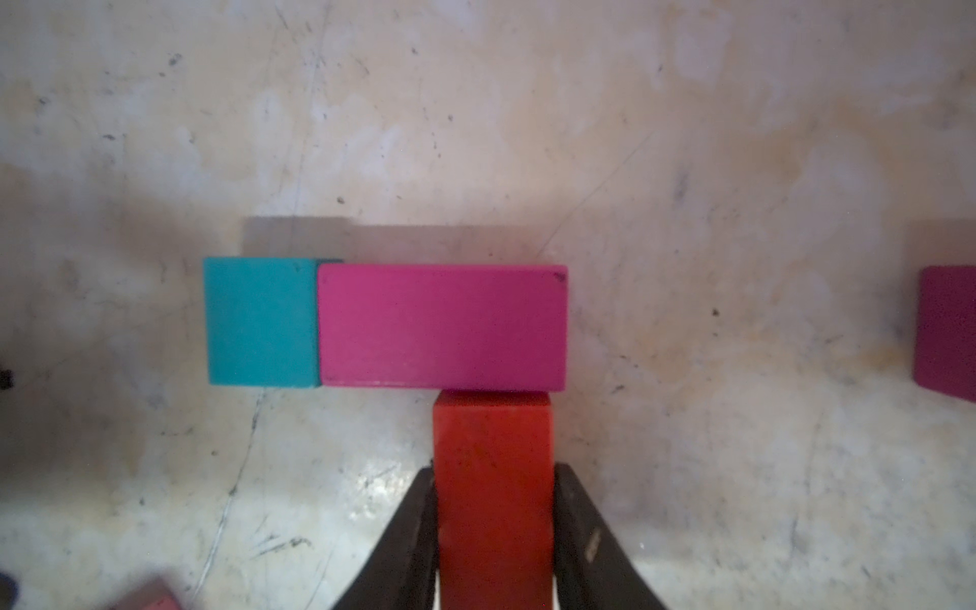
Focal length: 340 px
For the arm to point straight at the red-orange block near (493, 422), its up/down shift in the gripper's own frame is 0.027 meters up.
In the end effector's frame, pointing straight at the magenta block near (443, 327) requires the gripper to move up.
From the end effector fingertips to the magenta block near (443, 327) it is 0.048 meters.
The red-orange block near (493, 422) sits 0.082 meters from the camera.
